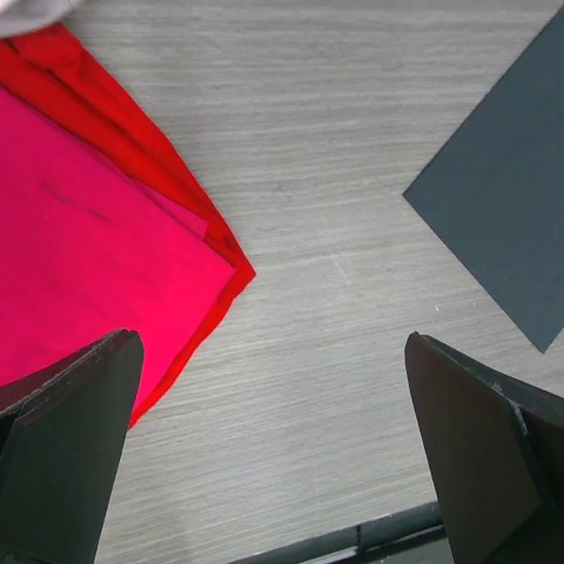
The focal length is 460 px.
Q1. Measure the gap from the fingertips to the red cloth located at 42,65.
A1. 19.1 centimeters.

